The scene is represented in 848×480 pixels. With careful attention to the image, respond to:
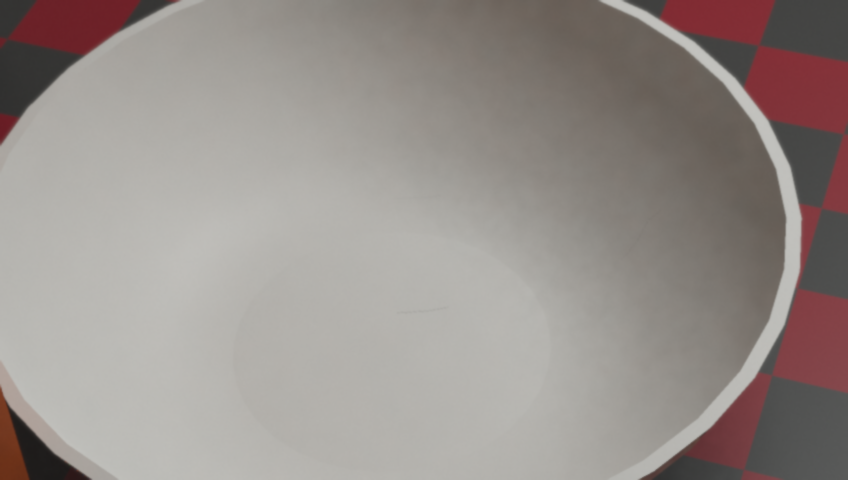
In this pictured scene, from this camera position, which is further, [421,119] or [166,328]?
[421,119]

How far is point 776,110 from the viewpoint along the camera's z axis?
489 mm

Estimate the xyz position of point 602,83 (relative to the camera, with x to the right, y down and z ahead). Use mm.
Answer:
(42, -37, 452)

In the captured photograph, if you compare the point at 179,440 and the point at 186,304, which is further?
the point at 186,304

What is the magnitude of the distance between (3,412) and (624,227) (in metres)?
0.158

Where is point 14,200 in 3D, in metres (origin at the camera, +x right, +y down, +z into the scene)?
(-0.088, -0.009, 0.418)

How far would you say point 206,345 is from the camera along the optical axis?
1.425ft

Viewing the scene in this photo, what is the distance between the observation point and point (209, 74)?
1.505ft

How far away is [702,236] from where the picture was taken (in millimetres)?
425

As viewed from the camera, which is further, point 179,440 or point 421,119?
point 421,119

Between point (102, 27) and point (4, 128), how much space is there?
4.5cm

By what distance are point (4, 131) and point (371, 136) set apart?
0.322 feet

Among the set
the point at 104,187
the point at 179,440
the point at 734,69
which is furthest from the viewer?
the point at 734,69

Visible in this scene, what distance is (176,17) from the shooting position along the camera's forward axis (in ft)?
1.482

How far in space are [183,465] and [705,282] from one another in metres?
0.118

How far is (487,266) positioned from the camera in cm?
44.9

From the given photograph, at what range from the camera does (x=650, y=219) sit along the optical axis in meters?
0.439

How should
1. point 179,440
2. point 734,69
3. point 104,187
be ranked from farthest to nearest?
point 734,69
point 104,187
point 179,440

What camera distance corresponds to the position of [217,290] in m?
0.446

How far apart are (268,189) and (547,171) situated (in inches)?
2.62

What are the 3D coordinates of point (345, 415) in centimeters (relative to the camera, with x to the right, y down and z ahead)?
(-1.7, 3.8, 41.9)

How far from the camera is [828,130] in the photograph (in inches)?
19.00

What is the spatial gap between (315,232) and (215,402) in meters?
0.055
